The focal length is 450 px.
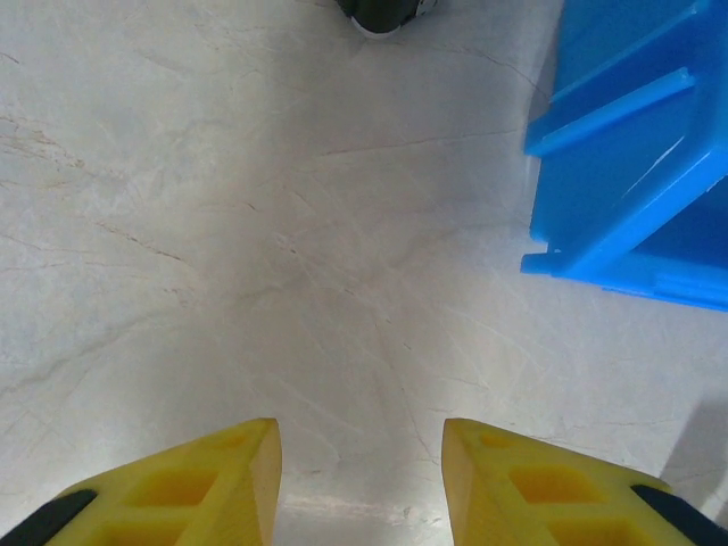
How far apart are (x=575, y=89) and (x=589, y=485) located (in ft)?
0.522

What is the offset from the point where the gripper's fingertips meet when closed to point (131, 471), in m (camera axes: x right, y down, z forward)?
(-0.036, -0.005, -0.024)

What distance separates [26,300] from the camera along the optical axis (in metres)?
0.194

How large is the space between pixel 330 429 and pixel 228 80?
169 mm

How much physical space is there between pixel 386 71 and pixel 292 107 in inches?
1.88

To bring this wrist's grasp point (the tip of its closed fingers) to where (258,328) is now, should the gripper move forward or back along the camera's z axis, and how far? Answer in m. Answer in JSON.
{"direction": "forward", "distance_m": 0.115}

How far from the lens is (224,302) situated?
0.205 meters

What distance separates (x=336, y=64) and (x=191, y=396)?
16.8cm

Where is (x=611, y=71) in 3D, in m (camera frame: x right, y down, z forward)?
(0.089, -0.071, 0.154)

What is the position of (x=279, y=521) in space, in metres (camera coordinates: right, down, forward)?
(-0.037, 0.118, 0.212)

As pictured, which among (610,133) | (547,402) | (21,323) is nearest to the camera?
(610,133)

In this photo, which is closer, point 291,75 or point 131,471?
point 131,471

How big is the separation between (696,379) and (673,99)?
0.590 feet

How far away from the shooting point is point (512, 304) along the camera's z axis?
0.223 m

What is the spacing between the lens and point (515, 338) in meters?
0.224

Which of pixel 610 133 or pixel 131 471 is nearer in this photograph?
pixel 131 471

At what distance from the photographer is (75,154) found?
7.65 inches

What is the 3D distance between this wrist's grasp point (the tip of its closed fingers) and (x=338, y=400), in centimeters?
12.4

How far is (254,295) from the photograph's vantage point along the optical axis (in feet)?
0.678

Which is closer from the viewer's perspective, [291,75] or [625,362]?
[291,75]

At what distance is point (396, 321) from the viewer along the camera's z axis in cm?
21.6

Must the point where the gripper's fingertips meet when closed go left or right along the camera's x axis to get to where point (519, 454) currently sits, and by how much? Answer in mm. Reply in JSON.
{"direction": "right", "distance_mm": 26}

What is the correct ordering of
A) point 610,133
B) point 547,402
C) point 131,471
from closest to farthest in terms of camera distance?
point 131,471 → point 610,133 → point 547,402

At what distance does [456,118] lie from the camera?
21.6 centimetres

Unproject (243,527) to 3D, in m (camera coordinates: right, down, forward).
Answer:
(-0.017, 0.038, 0.067)

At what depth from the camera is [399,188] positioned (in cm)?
21.4

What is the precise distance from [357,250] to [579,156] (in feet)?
0.338
